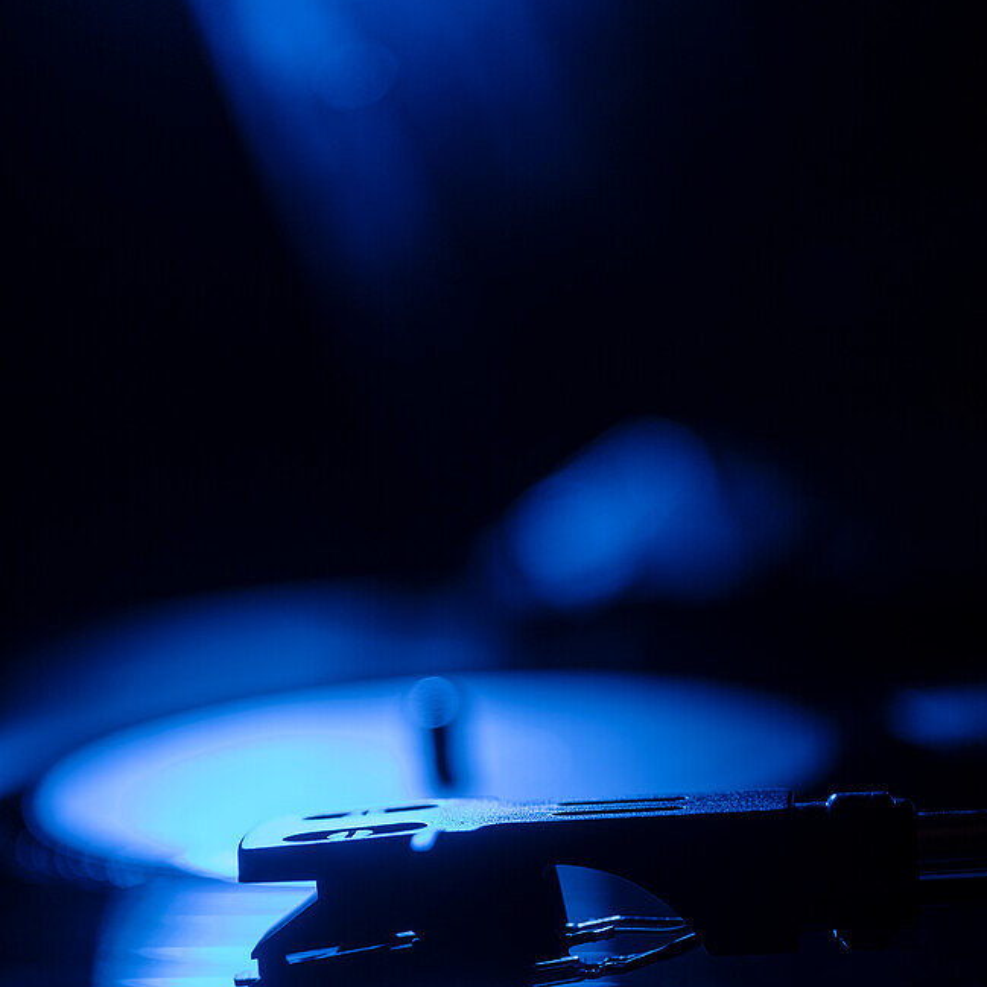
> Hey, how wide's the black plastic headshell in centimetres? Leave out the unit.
1.5
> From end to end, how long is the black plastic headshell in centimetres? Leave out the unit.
5.4
